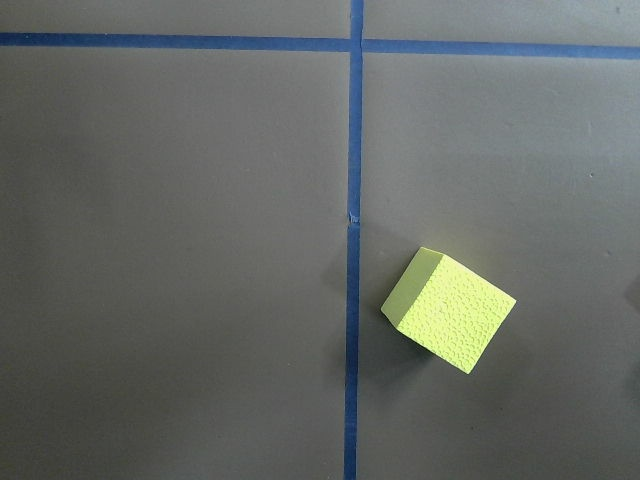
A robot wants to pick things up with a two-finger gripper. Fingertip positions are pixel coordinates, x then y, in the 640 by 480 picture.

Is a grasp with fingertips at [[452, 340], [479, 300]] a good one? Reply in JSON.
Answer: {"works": false, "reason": "too_narrow"}

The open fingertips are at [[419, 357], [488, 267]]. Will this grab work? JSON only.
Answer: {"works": true}

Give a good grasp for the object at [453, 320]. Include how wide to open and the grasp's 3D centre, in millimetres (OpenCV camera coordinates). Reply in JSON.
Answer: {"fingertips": [[412, 357], [475, 254]], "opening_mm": 88, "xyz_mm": [89, 46, 337]}

